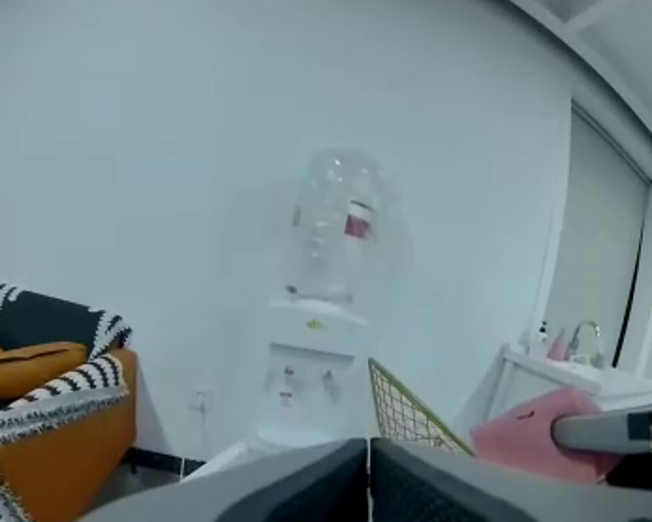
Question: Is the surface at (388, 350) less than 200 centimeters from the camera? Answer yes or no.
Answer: yes

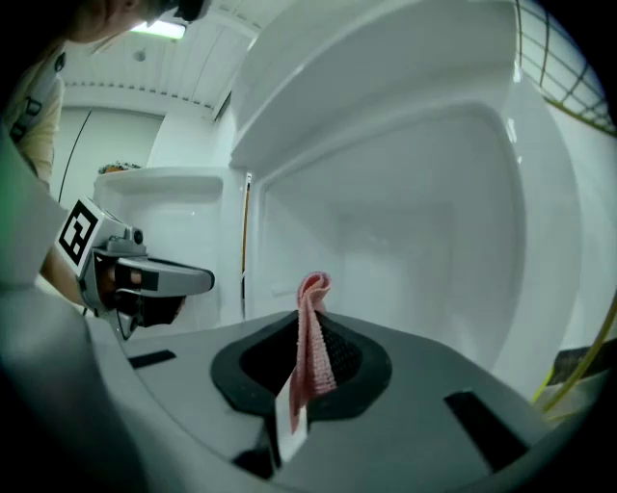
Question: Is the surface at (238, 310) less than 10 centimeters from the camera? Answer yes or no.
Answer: no

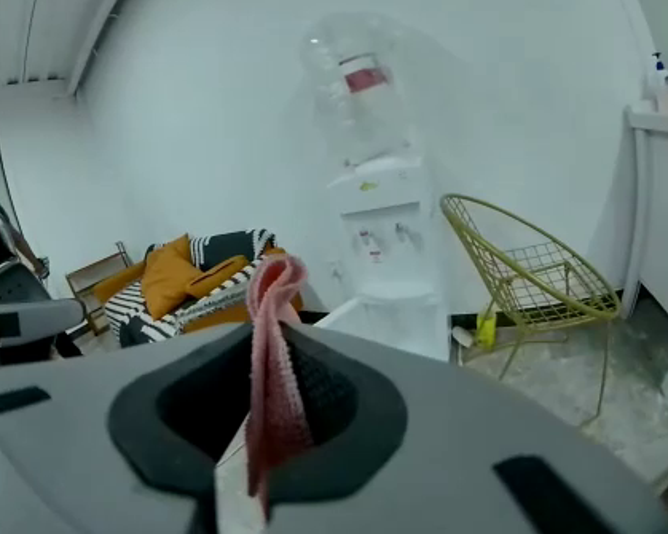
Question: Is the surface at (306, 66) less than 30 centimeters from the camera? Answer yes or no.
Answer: no

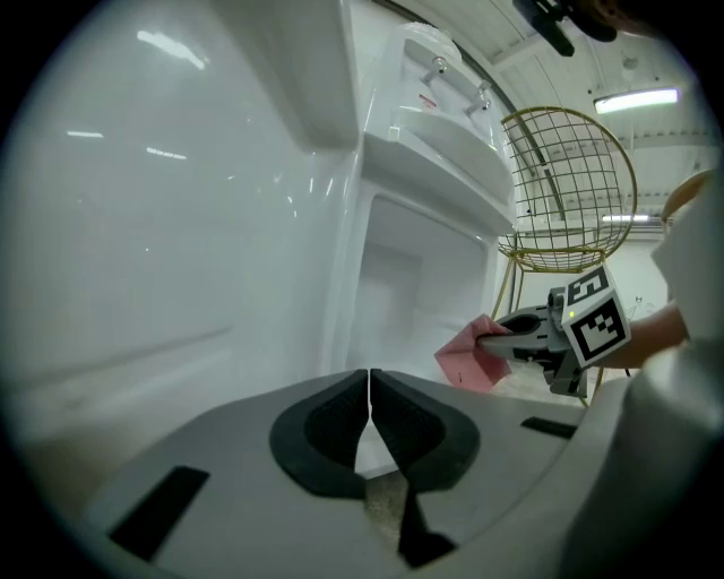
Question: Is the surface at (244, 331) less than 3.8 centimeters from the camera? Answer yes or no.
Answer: no

